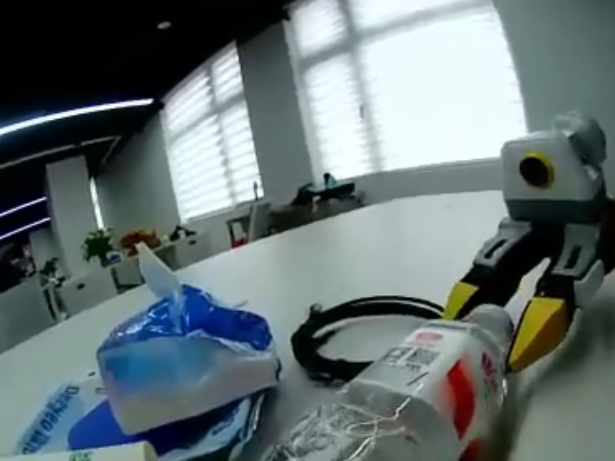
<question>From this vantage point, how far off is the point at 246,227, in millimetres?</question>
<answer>Roughly 3121 millimetres.</answer>
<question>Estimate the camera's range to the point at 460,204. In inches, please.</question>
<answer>The camera is 43.6 inches from the point at 460,204.</answer>
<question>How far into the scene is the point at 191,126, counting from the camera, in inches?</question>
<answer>Close to 174.1 inches.</answer>
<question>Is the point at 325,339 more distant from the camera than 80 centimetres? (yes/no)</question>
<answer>no</answer>
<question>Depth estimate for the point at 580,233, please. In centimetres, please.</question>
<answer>Roughly 20.1 centimetres from the viewpoint.</answer>
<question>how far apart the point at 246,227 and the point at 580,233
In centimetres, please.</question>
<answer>roughly 301.0 centimetres</answer>
